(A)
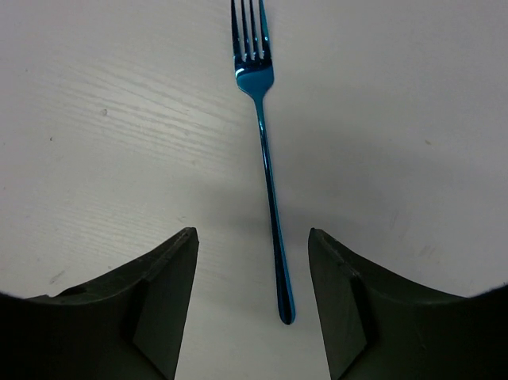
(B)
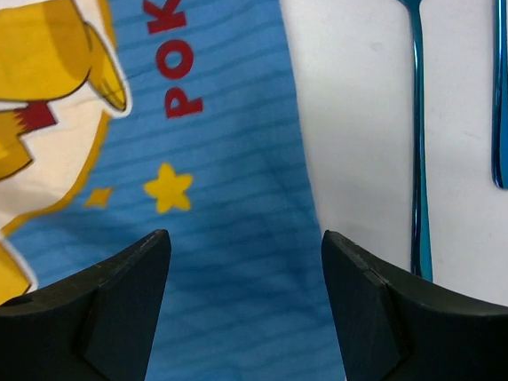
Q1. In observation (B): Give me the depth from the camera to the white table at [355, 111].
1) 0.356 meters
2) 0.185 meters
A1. 2

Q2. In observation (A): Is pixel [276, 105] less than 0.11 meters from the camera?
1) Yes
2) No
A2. 2

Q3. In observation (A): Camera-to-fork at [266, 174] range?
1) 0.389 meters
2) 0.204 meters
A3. 2

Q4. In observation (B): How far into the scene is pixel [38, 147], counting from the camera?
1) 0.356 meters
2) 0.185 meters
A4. 2

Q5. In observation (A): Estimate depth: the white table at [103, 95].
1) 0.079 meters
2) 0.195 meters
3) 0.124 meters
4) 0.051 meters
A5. 2

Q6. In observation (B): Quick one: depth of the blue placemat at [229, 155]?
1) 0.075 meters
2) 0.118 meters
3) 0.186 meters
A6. 3

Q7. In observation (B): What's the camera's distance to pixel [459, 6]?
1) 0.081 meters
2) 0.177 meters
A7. 2

